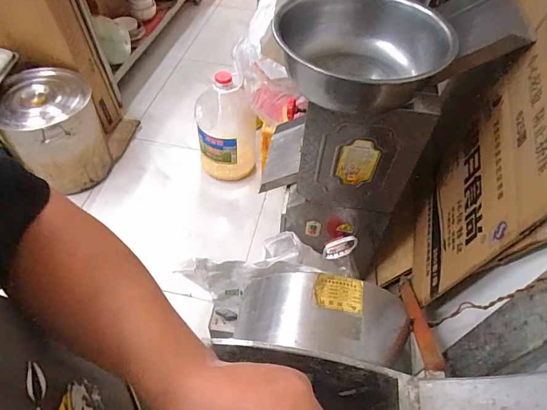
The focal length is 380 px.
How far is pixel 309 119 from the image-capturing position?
95.5 centimetres

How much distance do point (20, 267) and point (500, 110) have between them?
96.3 centimetres

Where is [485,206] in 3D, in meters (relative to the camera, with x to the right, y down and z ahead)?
(0.453, 0.004, 0.816)

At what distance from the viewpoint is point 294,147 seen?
140.5 cm

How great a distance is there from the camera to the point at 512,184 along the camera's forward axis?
738 millimetres

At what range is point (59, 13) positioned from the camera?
144.2 centimetres

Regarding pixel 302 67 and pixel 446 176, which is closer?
pixel 302 67

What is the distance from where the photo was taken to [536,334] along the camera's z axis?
21.95 inches

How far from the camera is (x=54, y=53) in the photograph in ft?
5.13

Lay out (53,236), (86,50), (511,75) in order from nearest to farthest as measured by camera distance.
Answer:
(53,236) → (511,75) → (86,50)

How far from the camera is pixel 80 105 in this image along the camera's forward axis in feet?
5.06

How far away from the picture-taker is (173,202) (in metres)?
1.84

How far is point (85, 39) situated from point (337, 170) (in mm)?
1337

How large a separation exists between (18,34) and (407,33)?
58.35 inches

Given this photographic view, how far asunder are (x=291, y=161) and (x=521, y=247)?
33.16 inches

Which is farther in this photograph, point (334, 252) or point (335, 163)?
point (334, 252)

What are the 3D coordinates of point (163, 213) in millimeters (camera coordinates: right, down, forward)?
(-534, 42, 1842)

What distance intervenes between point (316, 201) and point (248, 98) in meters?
0.69

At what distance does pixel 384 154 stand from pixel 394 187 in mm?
127

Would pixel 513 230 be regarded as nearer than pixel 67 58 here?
Yes

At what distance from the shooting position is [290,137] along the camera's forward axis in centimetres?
142.4

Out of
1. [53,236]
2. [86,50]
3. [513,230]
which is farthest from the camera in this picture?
[86,50]

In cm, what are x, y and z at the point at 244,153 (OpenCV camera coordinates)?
(-13.6, -23.3, 176.0)
